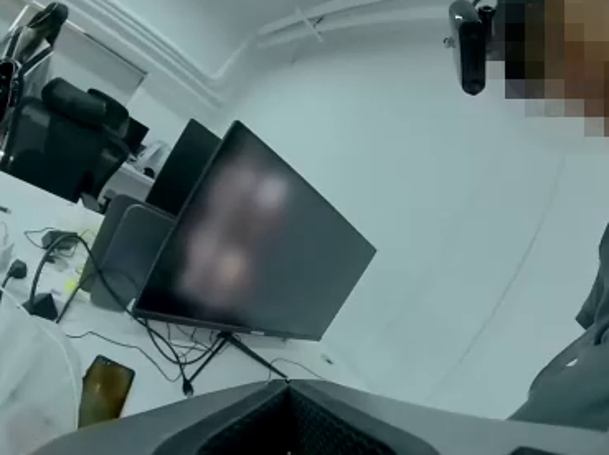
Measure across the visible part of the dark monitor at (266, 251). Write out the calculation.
Actual size ≈ 35.9 cm
Endpoints: (221, 329), (307, 181)
Size in the image = sqrt((307 - 221)^2 + (329 - 181)^2) = 171 px
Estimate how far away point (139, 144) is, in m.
2.464
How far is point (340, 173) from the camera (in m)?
1.452
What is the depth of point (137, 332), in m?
0.491
